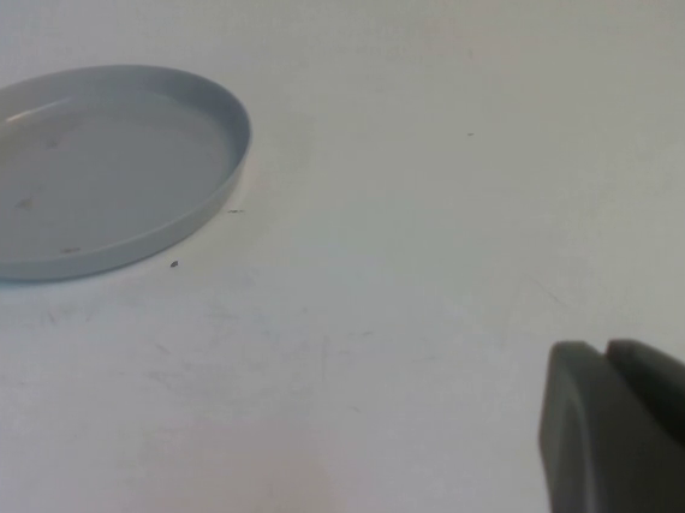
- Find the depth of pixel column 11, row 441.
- 25.8 centimetres.
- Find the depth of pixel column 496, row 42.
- 50.7 centimetres.
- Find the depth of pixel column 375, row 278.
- 32.2 centimetres.
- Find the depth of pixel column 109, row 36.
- 52.8 centimetres.
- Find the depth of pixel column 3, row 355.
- 29.0 centimetres.
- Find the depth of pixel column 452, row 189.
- 37.3 centimetres.
